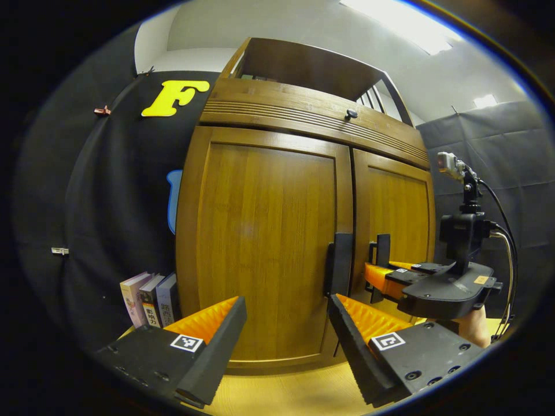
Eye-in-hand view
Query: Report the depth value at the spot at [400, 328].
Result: 0.066 meters
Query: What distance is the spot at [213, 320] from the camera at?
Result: 0.094 meters
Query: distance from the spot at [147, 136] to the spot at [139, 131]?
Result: 0.055 meters
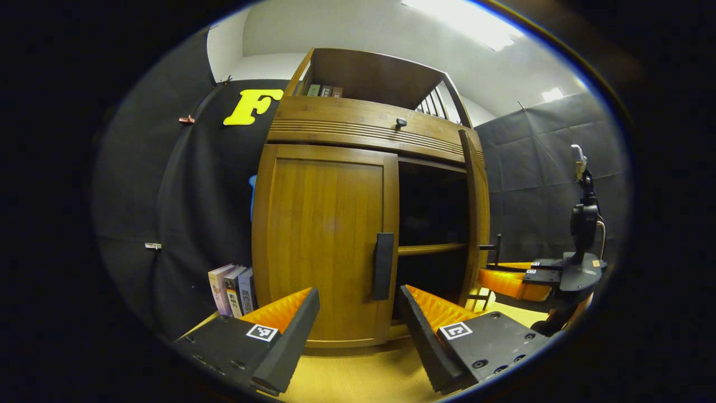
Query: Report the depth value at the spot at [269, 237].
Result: 0.326 meters
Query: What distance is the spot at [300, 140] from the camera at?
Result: 0.365 meters
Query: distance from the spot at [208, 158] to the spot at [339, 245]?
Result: 0.813 meters
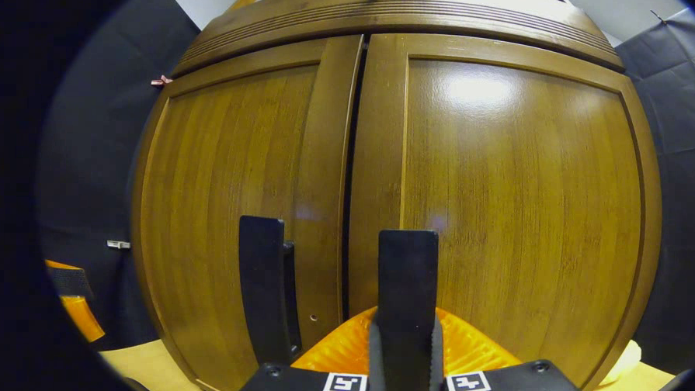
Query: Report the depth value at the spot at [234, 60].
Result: 0.204 meters
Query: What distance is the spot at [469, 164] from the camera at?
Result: 0.139 meters
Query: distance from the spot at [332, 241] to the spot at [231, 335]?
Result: 0.148 meters
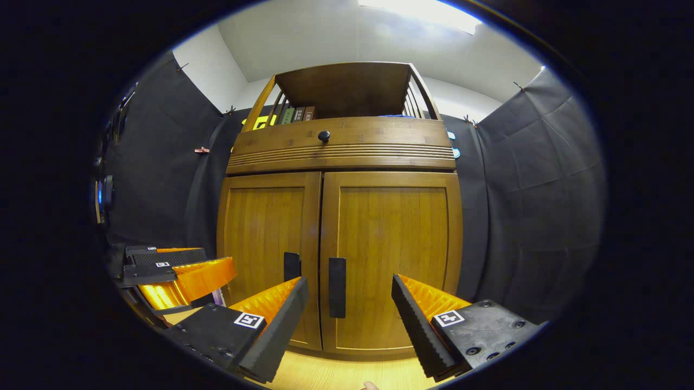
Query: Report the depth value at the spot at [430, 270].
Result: 0.267 meters
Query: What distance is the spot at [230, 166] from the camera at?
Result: 0.370 meters
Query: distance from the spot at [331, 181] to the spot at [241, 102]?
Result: 2.267 meters
